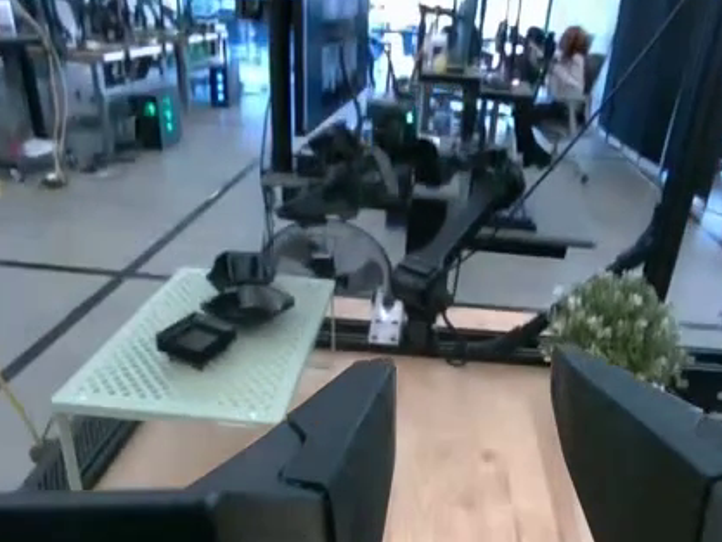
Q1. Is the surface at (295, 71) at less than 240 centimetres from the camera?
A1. Yes

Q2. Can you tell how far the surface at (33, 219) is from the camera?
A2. It's about 358.7 centimetres away.

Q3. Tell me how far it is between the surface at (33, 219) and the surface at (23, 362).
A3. roughly 160.5 centimetres

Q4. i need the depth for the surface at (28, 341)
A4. Estimated at 241.8 centimetres.

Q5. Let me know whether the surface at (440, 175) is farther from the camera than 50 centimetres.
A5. Yes

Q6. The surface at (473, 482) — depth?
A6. I'd estimate 68.9 centimetres.

